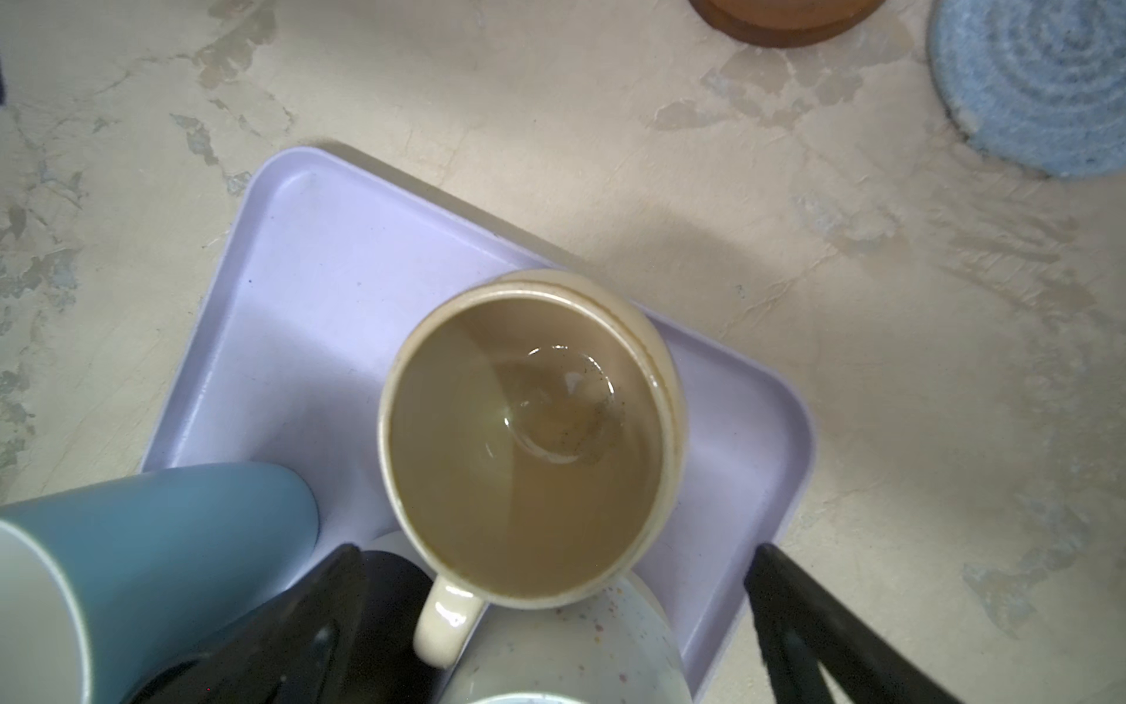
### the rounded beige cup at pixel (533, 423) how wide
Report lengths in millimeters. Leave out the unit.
86

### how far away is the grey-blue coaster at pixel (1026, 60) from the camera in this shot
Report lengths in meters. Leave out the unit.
0.167

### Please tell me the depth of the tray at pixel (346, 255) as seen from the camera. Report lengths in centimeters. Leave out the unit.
21.6

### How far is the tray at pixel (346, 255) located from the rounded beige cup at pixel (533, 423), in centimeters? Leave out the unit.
13.4

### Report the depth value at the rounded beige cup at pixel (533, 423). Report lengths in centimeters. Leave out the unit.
18.8

